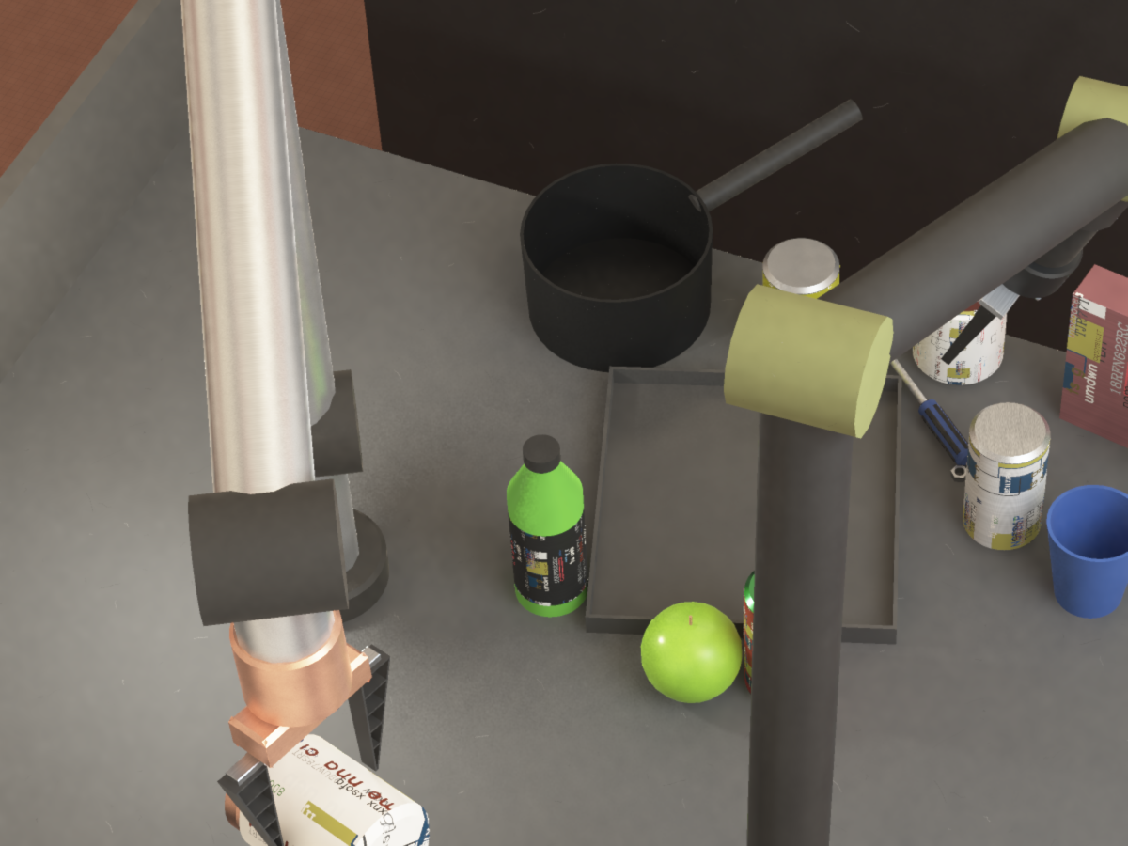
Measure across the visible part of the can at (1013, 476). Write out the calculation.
Real span ≈ 6.5 cm
Edge pixels: (967, 473), (1045, 479)
Apparent span = √((1045 - 967)² + (479 - 473)²) = 78 px
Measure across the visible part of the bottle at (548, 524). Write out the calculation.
Real span ≈ 6.0 cm
Edge pixels: (510, 528), (584, 522)
Apparent span = √((584 - 510)² + (528 - 522)²) = 74 px
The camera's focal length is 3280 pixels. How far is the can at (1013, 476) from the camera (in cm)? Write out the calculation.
Distance = focal length · real span / apparent span = 3280 · 6.5 / 78 = 273.3 cm
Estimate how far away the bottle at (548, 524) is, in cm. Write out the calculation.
Distance = focal length · real span / apparent span = 3280 · 6.0 / 74 = 265.9 cm
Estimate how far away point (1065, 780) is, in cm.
261.0
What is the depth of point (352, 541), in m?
2.721
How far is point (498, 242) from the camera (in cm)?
302.4
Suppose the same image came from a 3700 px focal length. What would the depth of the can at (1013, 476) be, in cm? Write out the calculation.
Distance = focal length · real span / apparent span = 3700 · 6.5 / 78 = 308.3 cm
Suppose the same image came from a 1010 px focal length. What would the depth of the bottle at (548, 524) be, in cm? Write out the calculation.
Distance = focal length · real span / apparent span = 1010 · 6.0 / 74 = 81.9 cm
